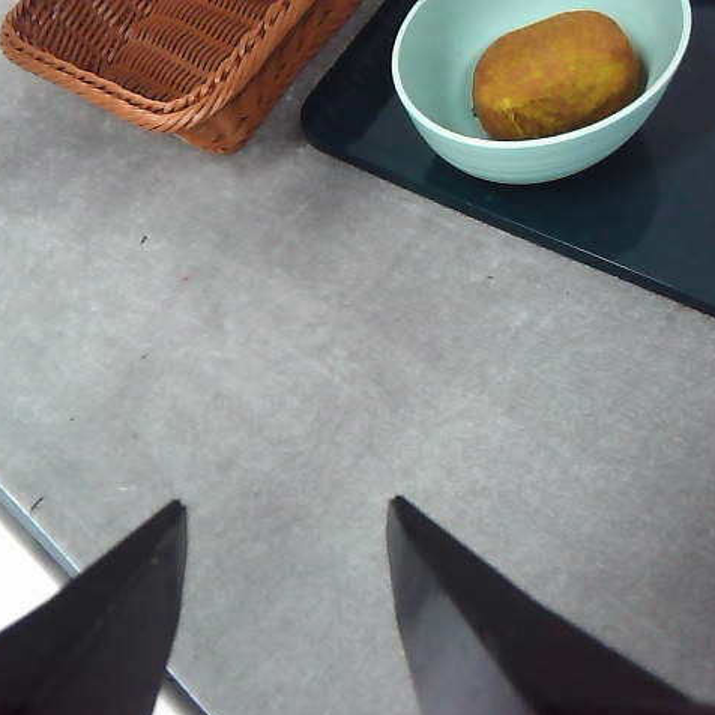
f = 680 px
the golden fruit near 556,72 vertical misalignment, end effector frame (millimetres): up: 81
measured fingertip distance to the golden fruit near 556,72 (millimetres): 253
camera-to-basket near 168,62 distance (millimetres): 443
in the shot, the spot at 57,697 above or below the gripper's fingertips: below
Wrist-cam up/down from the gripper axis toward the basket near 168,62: up
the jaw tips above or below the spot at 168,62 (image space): below
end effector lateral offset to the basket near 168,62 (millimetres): left: 75
